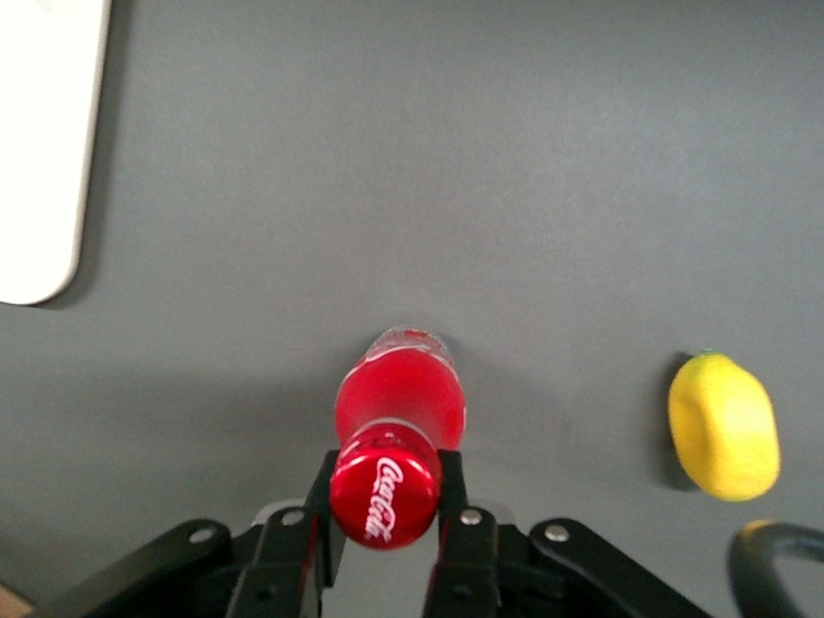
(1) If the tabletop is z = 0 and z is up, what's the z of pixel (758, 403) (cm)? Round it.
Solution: 5
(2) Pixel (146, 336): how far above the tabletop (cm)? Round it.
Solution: 0
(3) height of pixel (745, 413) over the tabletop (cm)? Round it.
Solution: 5
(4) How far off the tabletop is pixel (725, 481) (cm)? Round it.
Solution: 5
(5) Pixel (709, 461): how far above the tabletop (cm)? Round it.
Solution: 4
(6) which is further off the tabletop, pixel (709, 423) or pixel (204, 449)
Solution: pixel (709, 423)
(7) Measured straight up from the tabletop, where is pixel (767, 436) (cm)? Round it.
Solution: 5
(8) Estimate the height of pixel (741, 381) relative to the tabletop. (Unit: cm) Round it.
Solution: 4
